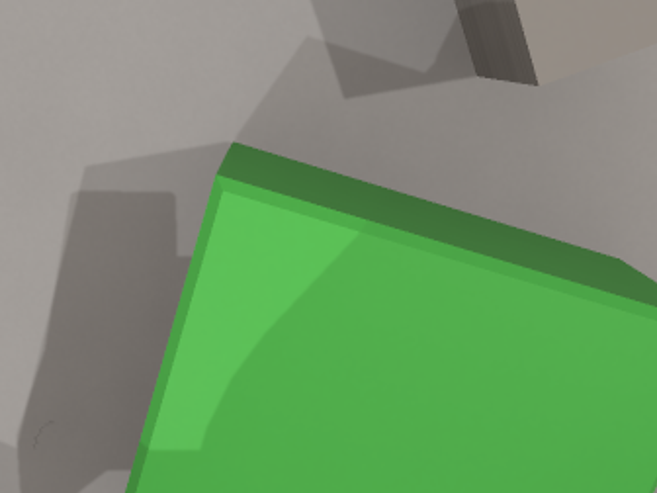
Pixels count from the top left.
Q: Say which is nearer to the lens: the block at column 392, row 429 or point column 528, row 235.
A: the block at column 392, row 429
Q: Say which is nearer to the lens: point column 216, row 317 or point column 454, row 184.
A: point column 216, row 317
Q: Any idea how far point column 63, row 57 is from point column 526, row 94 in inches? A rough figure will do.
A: roughly 2 in
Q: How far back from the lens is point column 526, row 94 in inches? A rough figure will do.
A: roughly 4 in
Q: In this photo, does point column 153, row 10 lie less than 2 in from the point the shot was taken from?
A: no
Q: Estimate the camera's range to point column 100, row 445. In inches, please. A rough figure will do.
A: roughly 5 in
